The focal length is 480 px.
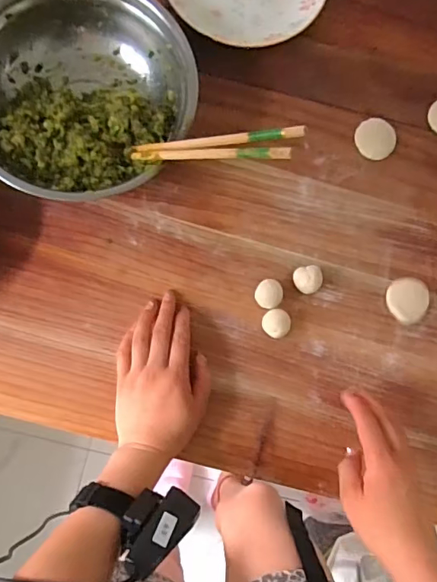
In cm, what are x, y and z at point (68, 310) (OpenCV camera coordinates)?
(-15.1, 2.0, 48.2)

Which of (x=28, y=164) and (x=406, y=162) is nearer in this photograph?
(x=28, y=164)

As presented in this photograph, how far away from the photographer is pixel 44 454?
1298mm

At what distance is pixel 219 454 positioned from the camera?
489 mm

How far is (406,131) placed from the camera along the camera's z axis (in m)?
0.560

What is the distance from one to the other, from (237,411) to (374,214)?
0.853 ft

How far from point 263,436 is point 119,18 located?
0.443 m

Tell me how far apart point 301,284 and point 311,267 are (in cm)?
2.1

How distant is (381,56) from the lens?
554 millimetres

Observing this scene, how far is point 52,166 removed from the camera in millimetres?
464

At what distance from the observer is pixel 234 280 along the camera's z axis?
0.509m

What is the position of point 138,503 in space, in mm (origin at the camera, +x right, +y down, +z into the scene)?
(-65, 171, 377)

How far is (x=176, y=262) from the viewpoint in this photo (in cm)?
50.3

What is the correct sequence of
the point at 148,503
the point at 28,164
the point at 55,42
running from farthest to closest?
1. the point at 55,42
2. the point at 28,164
3. the point at 148,503

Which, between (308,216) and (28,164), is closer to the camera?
(28,164)

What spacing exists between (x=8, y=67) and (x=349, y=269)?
0.405m

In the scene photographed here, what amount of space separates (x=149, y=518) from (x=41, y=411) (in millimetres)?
179

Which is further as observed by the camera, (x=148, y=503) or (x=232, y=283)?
(x=232, y=283)

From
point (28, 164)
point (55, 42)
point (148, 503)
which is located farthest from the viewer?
point (55, 42)

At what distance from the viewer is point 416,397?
510 millimetres

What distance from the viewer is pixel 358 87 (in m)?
0.559

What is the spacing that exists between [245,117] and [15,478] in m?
1.194

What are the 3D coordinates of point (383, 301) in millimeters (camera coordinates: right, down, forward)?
(177, 12, 523)
